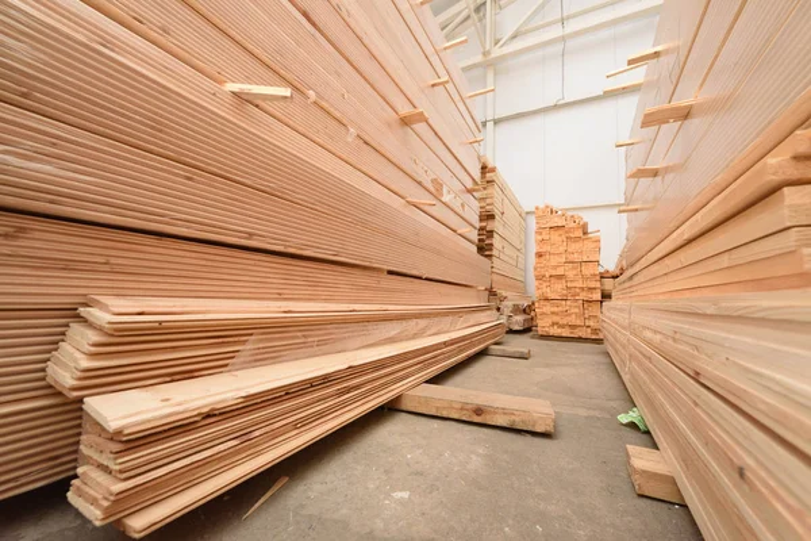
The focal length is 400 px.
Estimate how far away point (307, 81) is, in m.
1.134
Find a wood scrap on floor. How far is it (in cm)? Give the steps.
Pixel: (479, 407)
Edge pixels: (391, 401), (553, 417)
Span in pixels = √((553 - 391)² + (417 - 401)²) = 163 px
True span ≈ 50.0 cm
Distance from the camera = focal length × true span / span in pixels = 400 × 50.0 / 163 = 122.7 cm
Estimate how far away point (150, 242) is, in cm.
80.1
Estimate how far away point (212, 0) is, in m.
0.887
